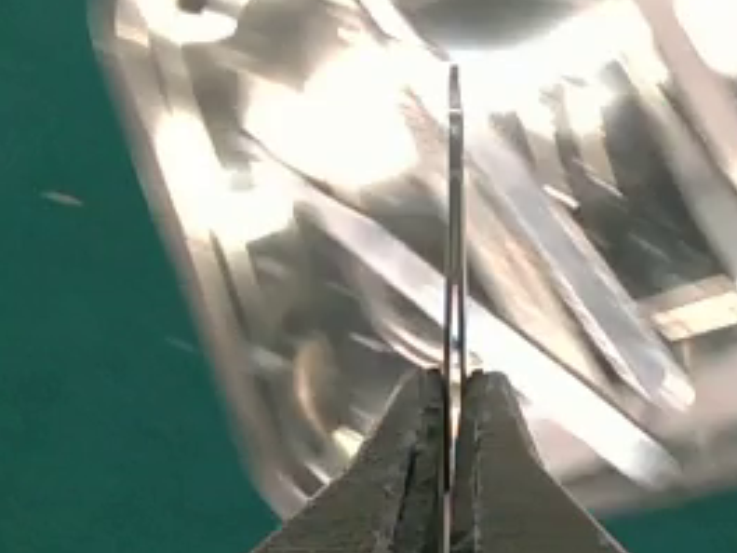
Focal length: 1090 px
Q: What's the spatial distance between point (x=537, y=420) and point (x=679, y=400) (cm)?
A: 3.3
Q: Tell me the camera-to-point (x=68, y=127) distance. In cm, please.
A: 27.4
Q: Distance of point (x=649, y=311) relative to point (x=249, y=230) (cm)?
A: 9.6
